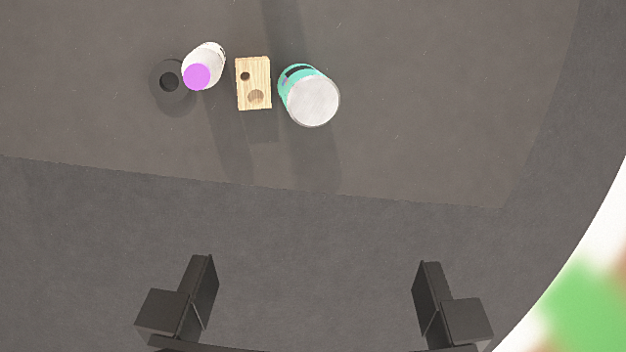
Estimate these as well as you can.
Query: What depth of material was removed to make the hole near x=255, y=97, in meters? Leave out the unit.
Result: 0.011
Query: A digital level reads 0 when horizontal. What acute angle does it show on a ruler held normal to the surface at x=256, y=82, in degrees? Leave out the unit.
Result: 90
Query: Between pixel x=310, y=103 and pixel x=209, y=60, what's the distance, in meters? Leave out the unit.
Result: 0.143
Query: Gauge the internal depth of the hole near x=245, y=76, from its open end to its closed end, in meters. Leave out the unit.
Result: 0.024
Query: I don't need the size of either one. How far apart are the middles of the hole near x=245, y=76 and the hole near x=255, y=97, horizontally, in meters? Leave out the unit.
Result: 0.035
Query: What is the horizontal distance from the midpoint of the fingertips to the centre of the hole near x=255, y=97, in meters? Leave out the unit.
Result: 0.011
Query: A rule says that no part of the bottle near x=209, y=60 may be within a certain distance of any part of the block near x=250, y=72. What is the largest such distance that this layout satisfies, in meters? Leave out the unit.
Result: 0.015
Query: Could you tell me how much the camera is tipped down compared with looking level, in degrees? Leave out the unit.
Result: 58
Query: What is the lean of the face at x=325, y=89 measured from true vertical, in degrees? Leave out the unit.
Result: 90
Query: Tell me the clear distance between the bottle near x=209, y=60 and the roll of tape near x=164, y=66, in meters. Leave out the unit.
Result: 0.011
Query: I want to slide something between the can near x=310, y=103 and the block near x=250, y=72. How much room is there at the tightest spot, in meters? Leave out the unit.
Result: 0.015
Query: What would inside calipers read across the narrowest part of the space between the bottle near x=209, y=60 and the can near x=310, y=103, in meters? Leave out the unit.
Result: 0.090
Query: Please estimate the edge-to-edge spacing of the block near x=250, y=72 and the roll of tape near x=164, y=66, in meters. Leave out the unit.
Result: 0.071
